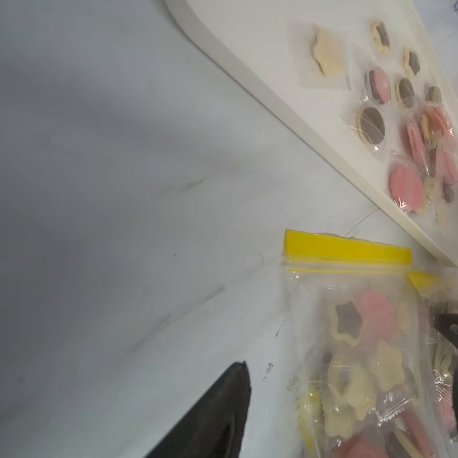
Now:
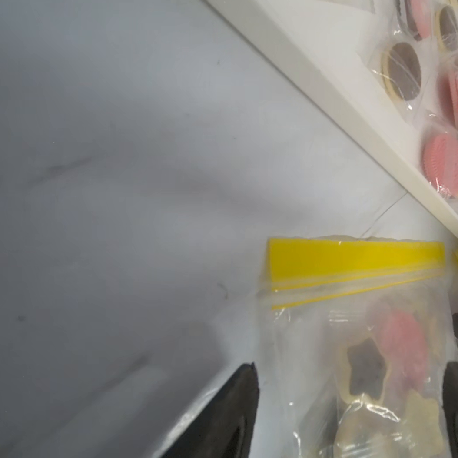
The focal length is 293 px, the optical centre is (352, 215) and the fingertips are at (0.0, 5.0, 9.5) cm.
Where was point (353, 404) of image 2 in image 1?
[340, 340]
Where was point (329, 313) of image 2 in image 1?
[324, 282]
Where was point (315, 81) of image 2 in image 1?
[314, 136]
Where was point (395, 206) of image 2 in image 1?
[369, 217]
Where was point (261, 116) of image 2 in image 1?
[282, 157]
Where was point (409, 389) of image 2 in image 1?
[380, 339]
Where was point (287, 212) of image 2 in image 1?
[296, 215]
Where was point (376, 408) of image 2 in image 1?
[356, 345]
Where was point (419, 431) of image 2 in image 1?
[387, 367]
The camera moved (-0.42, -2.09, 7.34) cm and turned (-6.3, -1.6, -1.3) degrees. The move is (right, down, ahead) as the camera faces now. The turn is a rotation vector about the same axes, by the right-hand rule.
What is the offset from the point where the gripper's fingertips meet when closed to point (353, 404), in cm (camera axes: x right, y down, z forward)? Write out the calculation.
Match in image 1: (340, 340)
Lens distortion: small
With the camera's turn undone = (340, 340) rotated by (6.3, 1.6, 1.3) degrees = (346, 303)
Shift in y = 303 - 404 = -101 px
Pixels from centre = 303 - 215 = 88 px
Depth = (focal length × move down - pixels from centre × move ahead) / shift = (293 × (-2.09) - 88 × 7.34) / (-101) = (-612.37 - 645.92) / (-101) = -1258.29 / (-101) = 12.5 cm
Right of the camera ≈ 0.1 cm
Down from the camera ≈ 7.6 cm
From the fingertips = (right, down, depth) - fingertips = (0.1, 7.6, 12.5) - (0.0, 5.0, 9.5) = (0.1, 2.6, 3.0) cm
Between the fingers? no
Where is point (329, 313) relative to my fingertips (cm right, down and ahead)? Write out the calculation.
Match in image 1: (324, 282)
Lens distortion: small
With the camera's turn undone = (324, 282) rotated by (6.3, 1.6, 1.3) degrees = (332, 248)
Shift in y = 248 - 313 = -65 px
Pixels from centre = 248 - 215 = 33 px
Depth = (focal length × move down - pixels from centre × move ahead) / shift = (293 × (-2.09) - 33 × 7.34) / (-65) = (-612.37 - 242.22) / (-65) = -854.59 / (-65) = 13.1 cm
Right of the camera ≈ -1.0 cm
Down from the camera ≈ 4.1 cm
From the fingertips = (right, down, depth) - fingertips = (-1.0, 4.1, 13.1) - (0.0, 5.0, 9.5) = (-1.0, -0.9, 3.6) cm
Between the fingers? no
